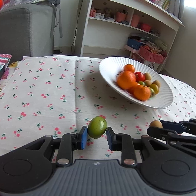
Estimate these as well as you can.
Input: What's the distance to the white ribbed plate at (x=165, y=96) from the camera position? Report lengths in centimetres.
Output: Roughly 25.5 cm.
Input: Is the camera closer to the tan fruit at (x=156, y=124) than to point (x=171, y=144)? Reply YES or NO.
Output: NO
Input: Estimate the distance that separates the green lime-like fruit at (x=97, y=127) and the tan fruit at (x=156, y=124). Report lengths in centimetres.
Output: Roughly 10.0 cm in a straight line.
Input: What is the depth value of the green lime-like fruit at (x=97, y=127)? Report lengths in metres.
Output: Maybe 0.145 m.
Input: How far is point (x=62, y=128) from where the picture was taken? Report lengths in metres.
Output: Its depth is about 0.177 m.
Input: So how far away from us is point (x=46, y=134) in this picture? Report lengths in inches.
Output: 6.3 in, roughly.
